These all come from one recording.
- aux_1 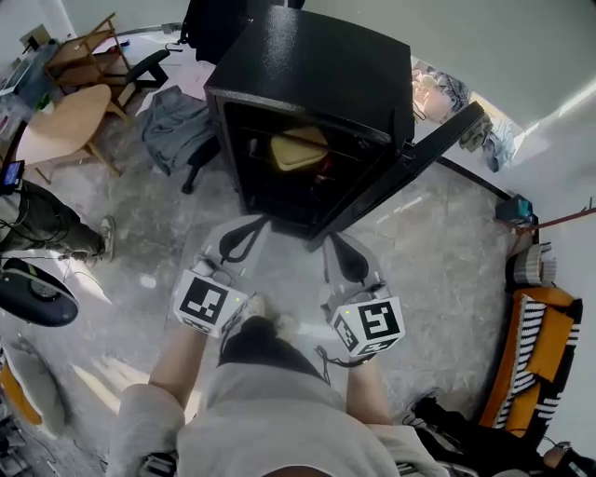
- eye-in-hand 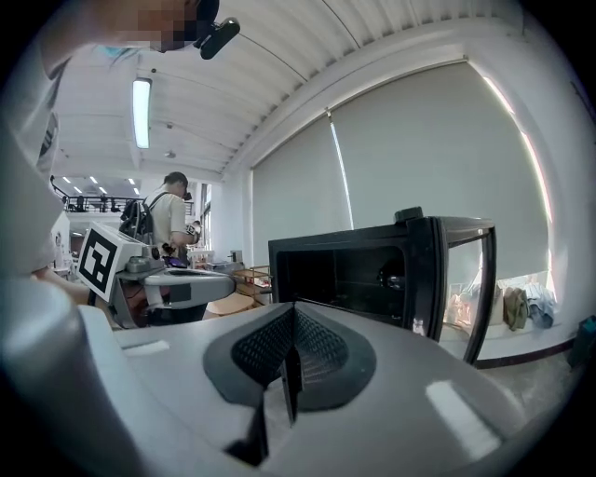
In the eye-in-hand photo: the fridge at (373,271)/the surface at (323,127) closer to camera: the fridge at (373,271)
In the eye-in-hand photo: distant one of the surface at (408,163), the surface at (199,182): the surface at (199,182)
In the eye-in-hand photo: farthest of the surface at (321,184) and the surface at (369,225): the surface at (321,184)
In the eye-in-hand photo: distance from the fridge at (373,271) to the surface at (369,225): 2.5 feet
